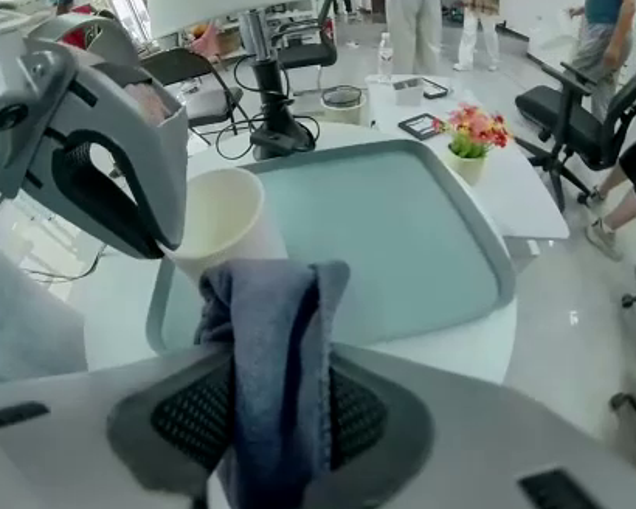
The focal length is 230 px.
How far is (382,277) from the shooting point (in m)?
0.21

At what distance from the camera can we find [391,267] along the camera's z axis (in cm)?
21.3

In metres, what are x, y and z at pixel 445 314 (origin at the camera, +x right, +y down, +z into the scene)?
(0.105, 0.050, 0.186)

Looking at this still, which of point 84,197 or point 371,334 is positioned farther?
point 371,334

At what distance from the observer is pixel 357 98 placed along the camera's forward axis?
1173mm

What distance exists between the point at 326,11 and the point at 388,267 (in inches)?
73.02

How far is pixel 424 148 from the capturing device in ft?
0.95

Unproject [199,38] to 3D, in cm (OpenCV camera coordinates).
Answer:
(-144.9, -285.3, 202.3)

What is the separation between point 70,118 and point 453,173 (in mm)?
343

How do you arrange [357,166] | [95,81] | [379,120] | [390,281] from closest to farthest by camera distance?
[95,81], [390,281], [357,166], [379,120]

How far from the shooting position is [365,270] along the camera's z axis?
0.21 metres

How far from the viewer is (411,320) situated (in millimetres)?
186

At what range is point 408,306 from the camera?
0.19 metres

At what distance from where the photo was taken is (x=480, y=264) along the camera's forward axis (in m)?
0.21

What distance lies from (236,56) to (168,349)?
4040 millimetres

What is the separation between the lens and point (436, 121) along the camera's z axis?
0.50 meters

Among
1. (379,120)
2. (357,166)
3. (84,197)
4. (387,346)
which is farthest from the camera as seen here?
(379,120)

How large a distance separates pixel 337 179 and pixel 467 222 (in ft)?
0.51

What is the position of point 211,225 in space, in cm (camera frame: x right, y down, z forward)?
(-7.1, -1.8, 14.4)

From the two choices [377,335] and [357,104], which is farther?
[357,104]

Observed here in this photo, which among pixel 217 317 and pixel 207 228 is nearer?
pixel 217 317

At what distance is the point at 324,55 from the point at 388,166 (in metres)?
1.51

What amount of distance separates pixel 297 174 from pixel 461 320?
0.24 metres
